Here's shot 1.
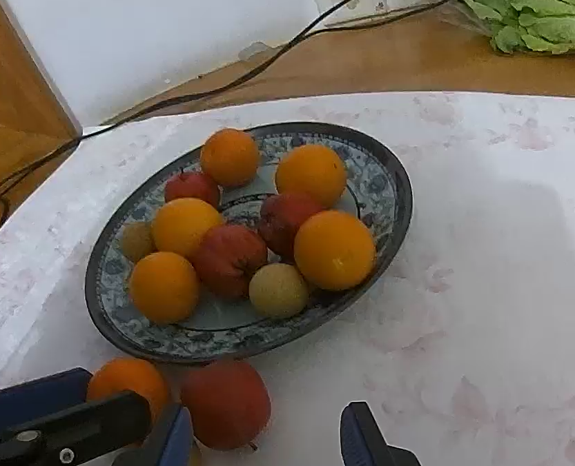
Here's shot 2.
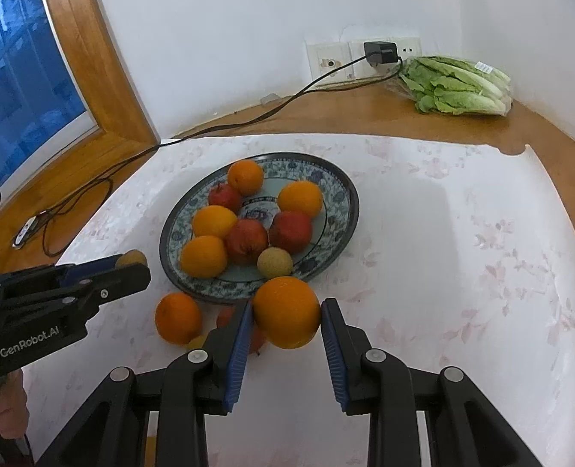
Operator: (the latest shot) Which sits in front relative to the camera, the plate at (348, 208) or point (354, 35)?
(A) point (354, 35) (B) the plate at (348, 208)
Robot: (B) the plate at (348, 208)
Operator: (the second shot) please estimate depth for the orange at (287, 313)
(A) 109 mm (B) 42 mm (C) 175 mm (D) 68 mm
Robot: (A) 109 mm
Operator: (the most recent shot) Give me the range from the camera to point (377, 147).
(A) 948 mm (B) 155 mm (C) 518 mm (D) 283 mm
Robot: (D) 283 mm
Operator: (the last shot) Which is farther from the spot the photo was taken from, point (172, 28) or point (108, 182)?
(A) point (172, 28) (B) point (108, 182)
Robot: (B) point (108, 182)
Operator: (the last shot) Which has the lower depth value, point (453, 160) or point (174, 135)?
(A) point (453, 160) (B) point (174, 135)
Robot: (A) point (453, 160)
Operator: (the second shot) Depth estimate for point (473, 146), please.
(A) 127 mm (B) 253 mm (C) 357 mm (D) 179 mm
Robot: (B) 253 mm
